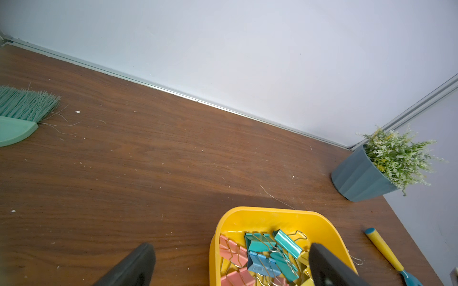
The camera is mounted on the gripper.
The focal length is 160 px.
Q: From the fingertips, how would one move along the gripper's axes to arrive at the pink clip at column 232, row 251, in inches? Leave out the unit. Use signs: + is right and down and forward.
A: (0.2, 6.1, 4.0)
Q: Along the approach direction, how far is the teal binder clip at column 260, row 242 past the fingertips, in inches? Leave out the unit.
A: 4.8
Q: I need to line up with the teal binder clip at column 260, row 242. How far sideways, in inches? Leave out the unit. Positive means right.
A: 2.1
